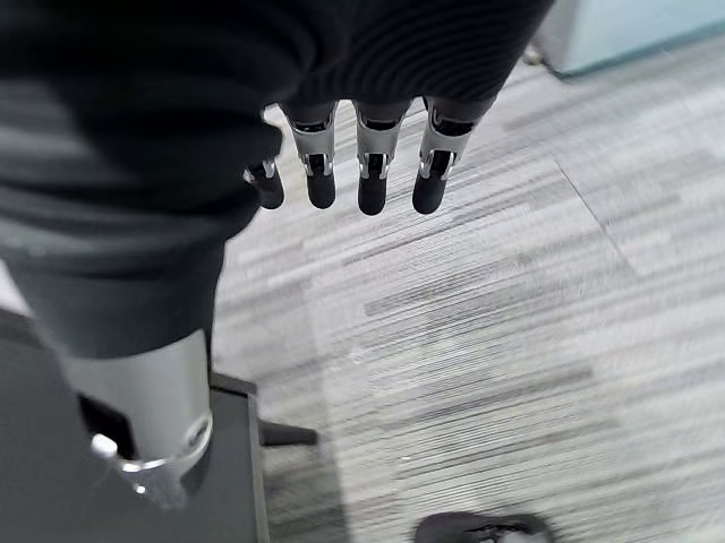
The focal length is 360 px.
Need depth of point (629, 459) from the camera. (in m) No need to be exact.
Estimated at 0.46 m.
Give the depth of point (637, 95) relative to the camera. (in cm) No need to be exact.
67 cm.
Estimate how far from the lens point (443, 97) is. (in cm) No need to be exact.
About 9 cm.
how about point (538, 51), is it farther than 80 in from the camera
no
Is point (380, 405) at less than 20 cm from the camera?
no
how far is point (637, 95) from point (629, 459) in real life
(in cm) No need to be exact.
I get 65 cm.
